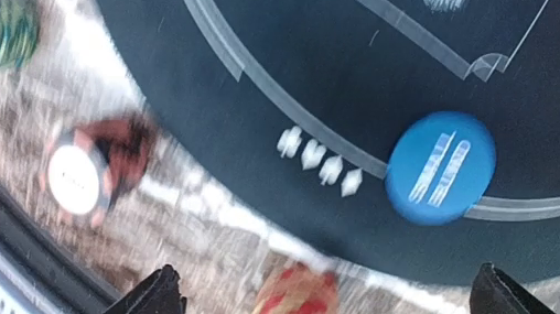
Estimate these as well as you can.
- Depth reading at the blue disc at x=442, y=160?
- 6 inches.
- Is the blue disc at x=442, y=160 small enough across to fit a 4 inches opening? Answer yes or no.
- Yes.
